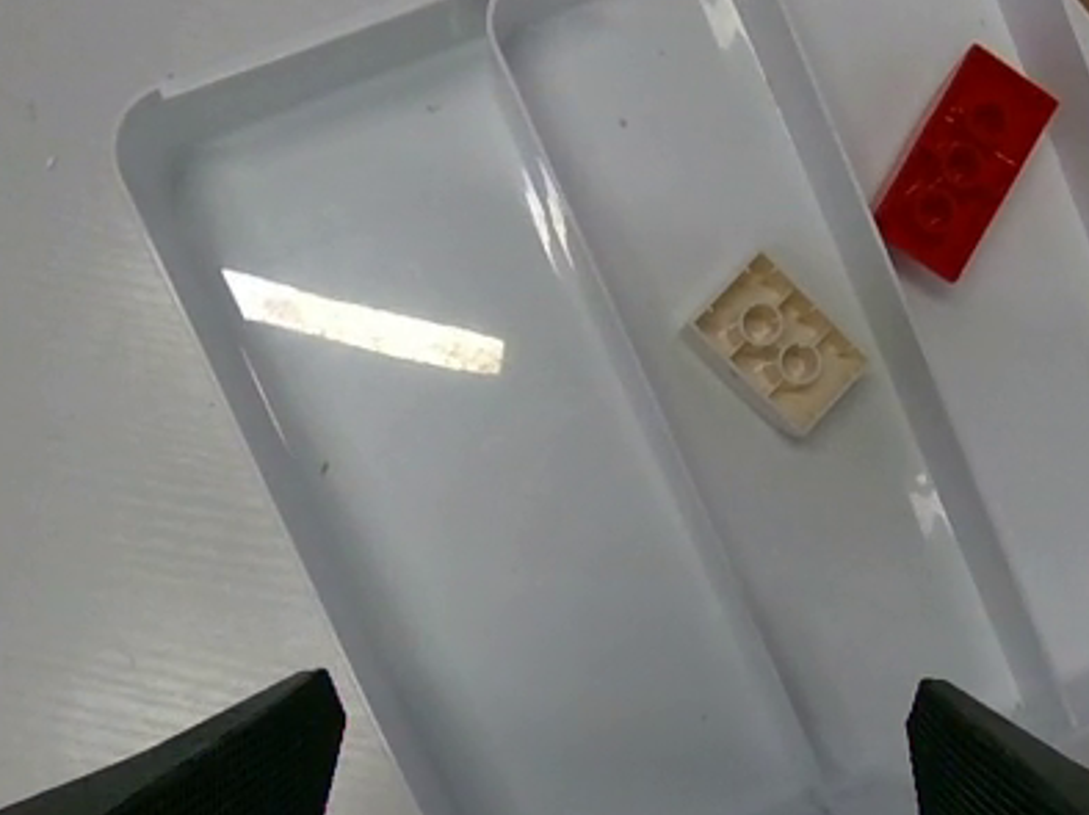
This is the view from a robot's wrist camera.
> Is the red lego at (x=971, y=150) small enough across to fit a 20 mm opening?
no
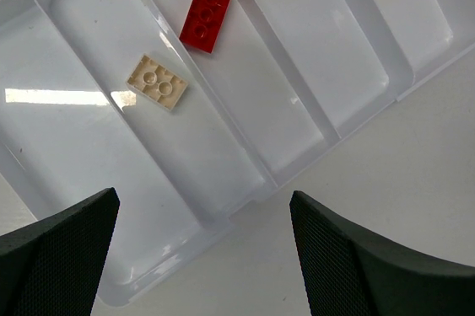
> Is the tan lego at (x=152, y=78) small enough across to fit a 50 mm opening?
yes
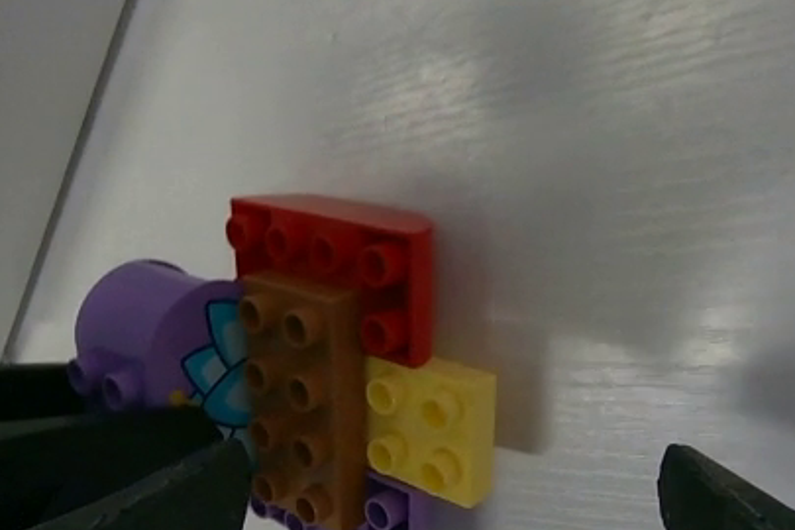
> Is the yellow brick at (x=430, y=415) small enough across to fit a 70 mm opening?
yes
